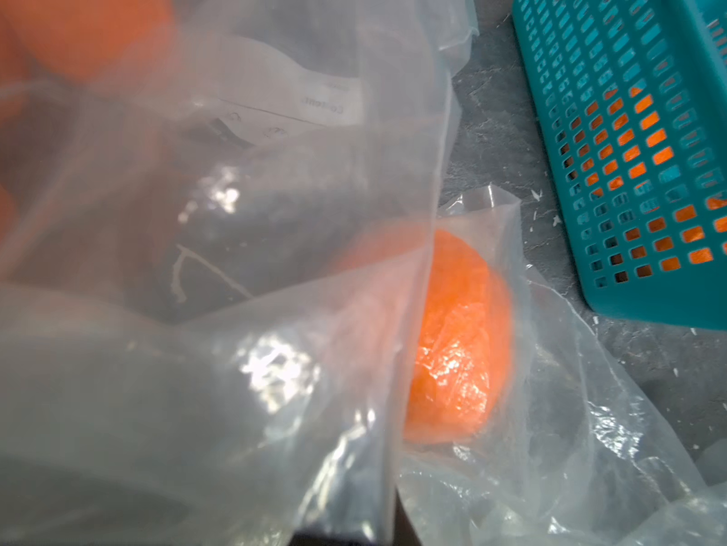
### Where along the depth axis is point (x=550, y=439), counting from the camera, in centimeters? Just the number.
18.6

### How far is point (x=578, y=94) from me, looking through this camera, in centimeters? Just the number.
22.2

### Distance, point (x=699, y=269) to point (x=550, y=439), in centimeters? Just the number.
11.6

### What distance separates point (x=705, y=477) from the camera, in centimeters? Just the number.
22.0

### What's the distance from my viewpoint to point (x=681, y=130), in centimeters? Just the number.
16.8

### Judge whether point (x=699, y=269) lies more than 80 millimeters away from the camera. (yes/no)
yes

